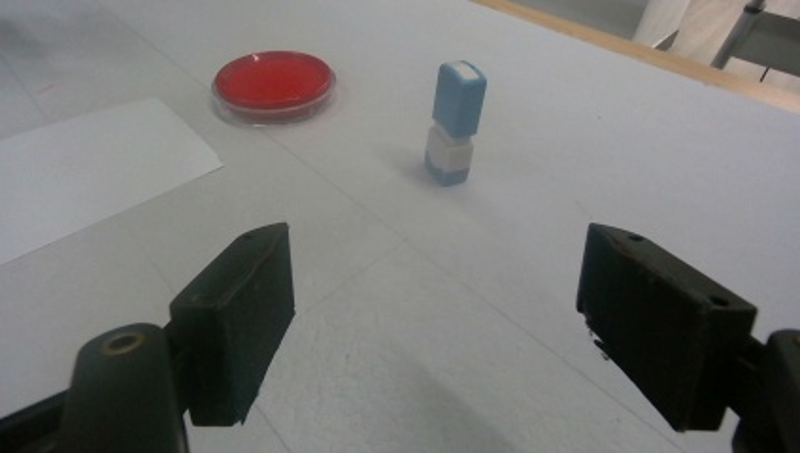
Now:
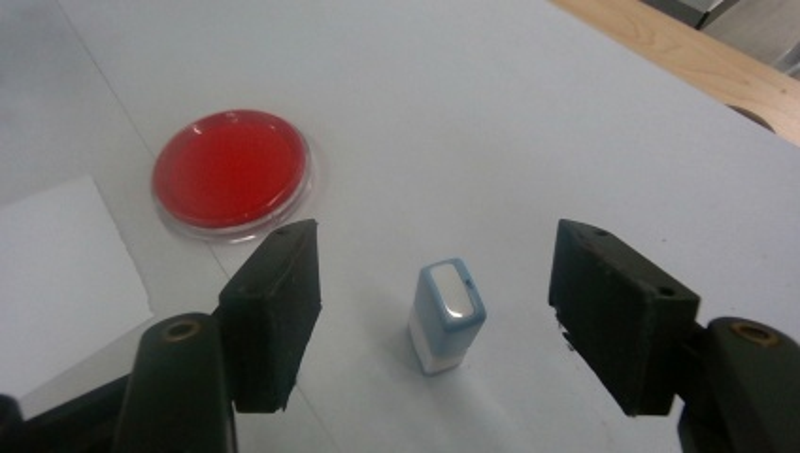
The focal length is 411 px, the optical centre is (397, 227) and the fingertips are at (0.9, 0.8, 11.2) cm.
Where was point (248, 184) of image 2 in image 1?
[289, 88]
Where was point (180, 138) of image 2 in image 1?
[235, 63]
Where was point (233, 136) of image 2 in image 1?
[275, 65]
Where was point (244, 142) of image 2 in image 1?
[283, 68]
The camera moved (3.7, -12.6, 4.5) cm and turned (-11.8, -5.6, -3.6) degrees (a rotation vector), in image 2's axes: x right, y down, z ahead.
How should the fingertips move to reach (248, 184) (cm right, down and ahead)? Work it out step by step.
Match in image 1: (289, 88)
Lens distortion: small
Corrected for the turn = (289, 88) rotated by (11.8, 5.6, 3.6) degrees = (335, -17)
Shift in y = -17 - 184 = -201 px
Pixels from centre = -17 - 227 = -244 px
Depth = (focal length · move down - pixels from centre · move ahead) / shift = (411 · (-12.6) - (-244) · 4.5) / (-201) = (-5178.6 - (-1098)) / (-201) = -4080.6 / (-201) = 20.3 cm
Right of the camera = (x - centre x) · depth / focal length = (248 - 397) · 20.3 / 411 = -7.4 cm
Down from the camera = (y - centre y) · depth / focal length = (184 - 227) · 20.3 / 411 = -2.1 cm
From the fingertips = (right, down, depth) - fingertips = (-7.4, -2.1, 20.3) - (0.9, 0.8, 11.2) = (-8.3, -2.9, 9.1) cm
Between the fingers? no
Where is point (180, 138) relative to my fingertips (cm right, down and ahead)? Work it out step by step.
Match in image 1: (235, 63)
Lens distortion: small
Corrected for the turn = (235, 63) rotated by (11.8, 5.6, 3.6) degrees = (278, -48)
Shift in y = -48 - 138 = -186 px
Pixels from centre = -48 - 227 = -275 px
Depth = (focal length · move down - pixels from centre · move ahead) / shift = (411 · (-12.6) - (-275) · 4.5) / (-186) = (-5178.6 - (-1237.5)) / (-186) = -3941.1 / (-186) = 21.2 cm
Right of the camera = (x - centre x) · depth / focal length = (180 - 397) · 21.2 / 411 = -11.2 cm
Down from the camera = (y - centre y) · depth / focal length = (138 - 227) · 21.2 / 411 = -4.6 cm
From the fingertips = (right, down, depth) - fingertips = (-11.2, -4.6, 21.2) - (0.9, 0.8, 11.2) = (-12.1, -5.4, 10.0) cm
Between the fingers? no
